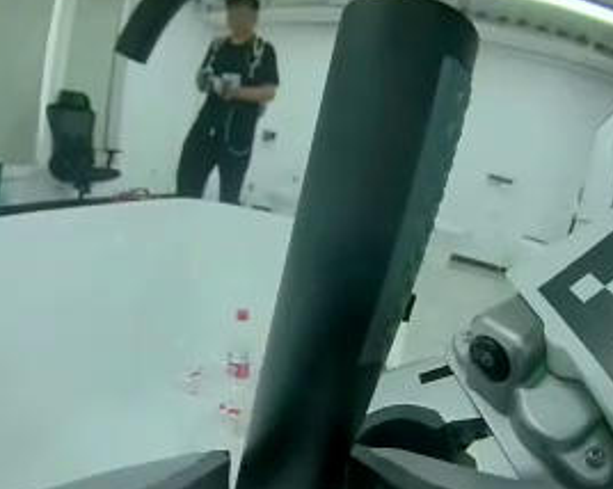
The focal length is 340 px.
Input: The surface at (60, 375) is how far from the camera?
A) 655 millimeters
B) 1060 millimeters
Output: A) 655 millimeters
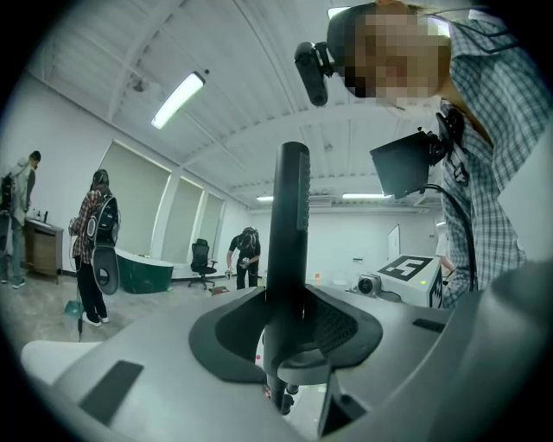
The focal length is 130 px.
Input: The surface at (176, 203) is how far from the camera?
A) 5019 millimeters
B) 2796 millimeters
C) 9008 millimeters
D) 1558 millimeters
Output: B) 2796 millimeters
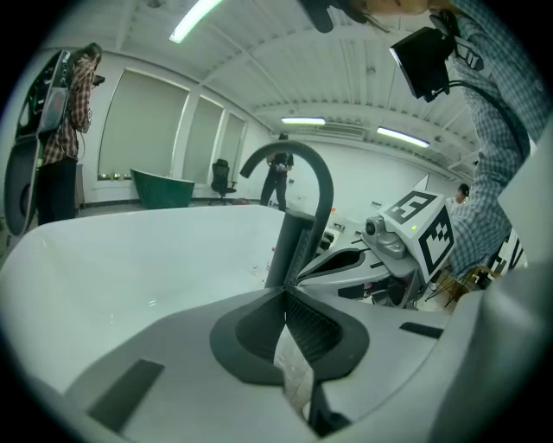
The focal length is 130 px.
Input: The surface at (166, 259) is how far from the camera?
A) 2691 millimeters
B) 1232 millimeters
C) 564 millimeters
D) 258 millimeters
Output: C) 564 millimeters
